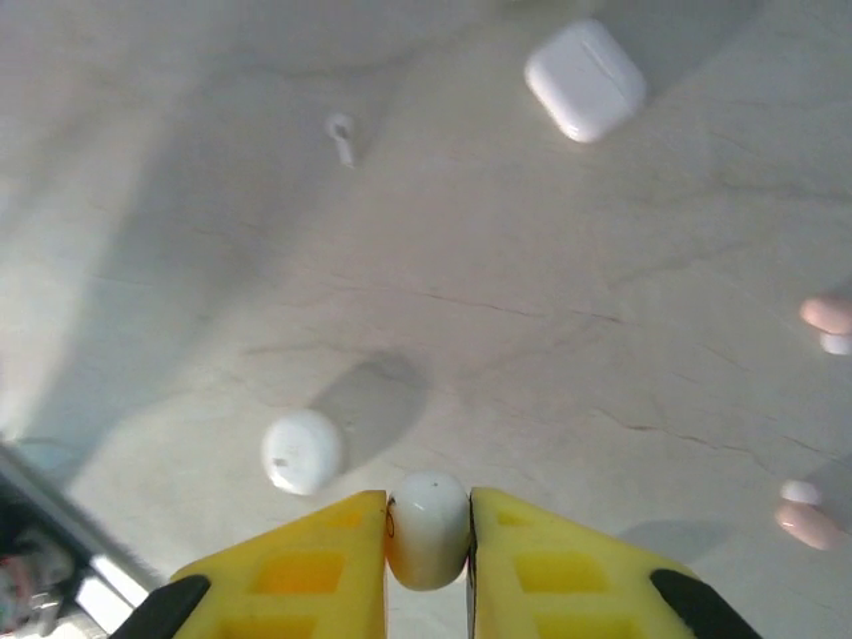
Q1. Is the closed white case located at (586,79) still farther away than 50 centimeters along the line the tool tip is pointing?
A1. No

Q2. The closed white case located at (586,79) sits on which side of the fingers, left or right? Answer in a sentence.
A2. Relative to the gripper, the closed white case located at (586,79) is on the right.

